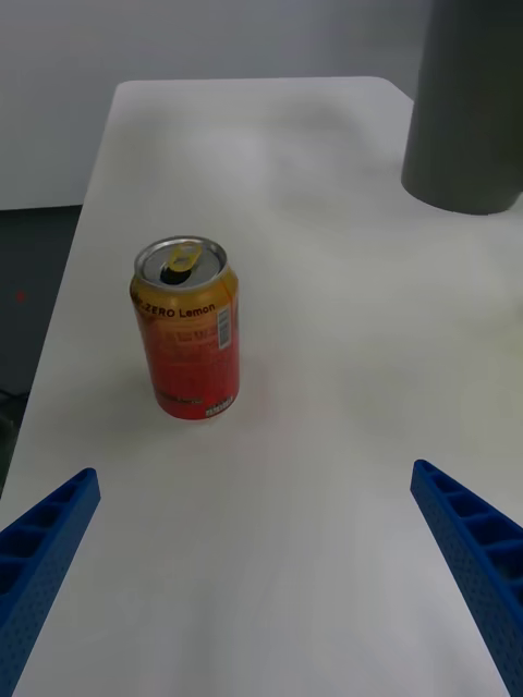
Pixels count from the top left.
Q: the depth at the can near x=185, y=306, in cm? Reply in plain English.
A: The estimated depth of the can near x=185, y=306 from the camera is 23.9 centimetres.
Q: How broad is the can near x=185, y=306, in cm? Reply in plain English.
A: Width-wise, the can near x=185, y=306 comes in at 6.0 centimetres.
